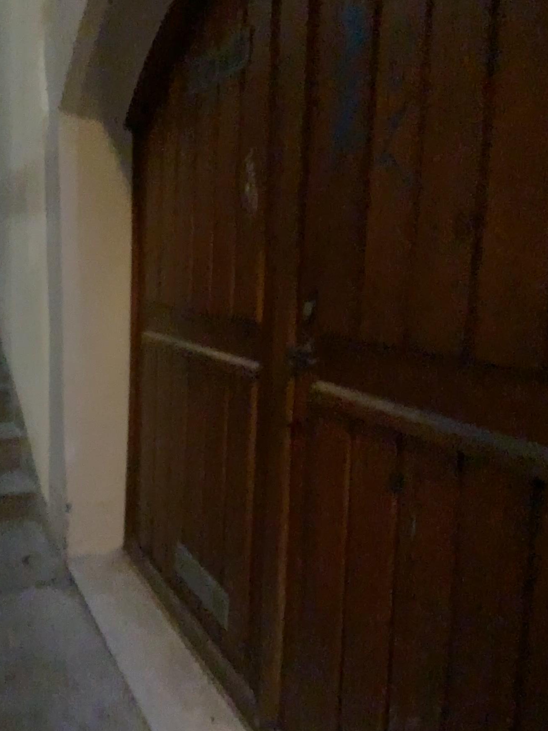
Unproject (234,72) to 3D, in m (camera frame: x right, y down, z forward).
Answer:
(-0.11, -0.79, 1.78)

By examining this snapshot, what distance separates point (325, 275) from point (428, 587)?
65 centimetres

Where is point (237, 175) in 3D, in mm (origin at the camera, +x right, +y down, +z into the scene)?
(-97, -509, 1783)

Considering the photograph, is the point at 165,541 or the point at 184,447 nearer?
the point at 184,447

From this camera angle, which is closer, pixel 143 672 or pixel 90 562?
pixel 143 672

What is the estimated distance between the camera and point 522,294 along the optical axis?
0.98 meters

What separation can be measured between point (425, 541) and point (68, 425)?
173cm

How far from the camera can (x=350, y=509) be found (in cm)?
137

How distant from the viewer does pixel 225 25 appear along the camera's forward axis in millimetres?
1826

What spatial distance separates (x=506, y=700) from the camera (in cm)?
104

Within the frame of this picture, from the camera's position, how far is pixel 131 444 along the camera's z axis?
2697 mm

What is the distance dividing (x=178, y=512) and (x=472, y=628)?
4.36ft

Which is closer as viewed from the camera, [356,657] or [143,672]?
[356,657]

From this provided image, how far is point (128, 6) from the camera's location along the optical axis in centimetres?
202

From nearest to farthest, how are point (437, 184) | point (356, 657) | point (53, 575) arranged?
point (437, 184)
point (356, 657)
point (53, 575)

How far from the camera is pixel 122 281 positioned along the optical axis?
255 cm

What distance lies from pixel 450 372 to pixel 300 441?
1.61ft

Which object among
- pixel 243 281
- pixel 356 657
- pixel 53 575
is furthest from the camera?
pixel 53 575

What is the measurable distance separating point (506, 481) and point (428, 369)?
24 cm

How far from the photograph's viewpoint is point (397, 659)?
4.12 ft

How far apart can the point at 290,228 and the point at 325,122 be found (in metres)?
0.25

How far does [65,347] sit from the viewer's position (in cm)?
252

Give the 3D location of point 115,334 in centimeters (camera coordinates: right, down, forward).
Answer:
(-60, -12, 256)
